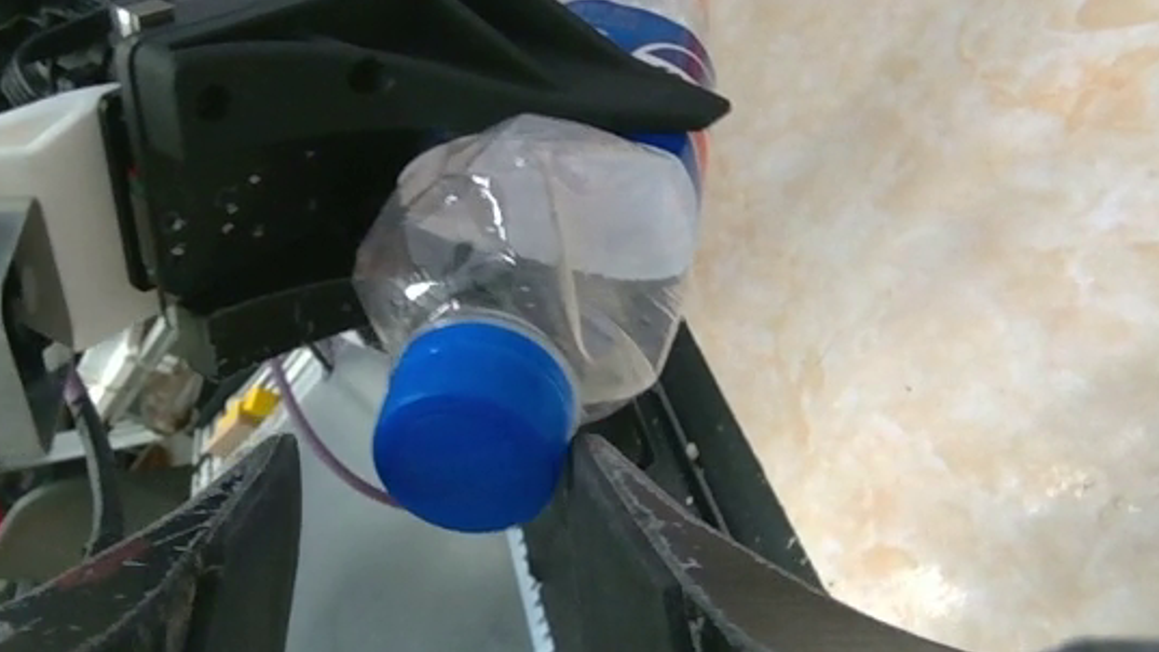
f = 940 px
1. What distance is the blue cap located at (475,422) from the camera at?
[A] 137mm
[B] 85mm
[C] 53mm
A
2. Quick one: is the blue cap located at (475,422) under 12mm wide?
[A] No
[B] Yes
A
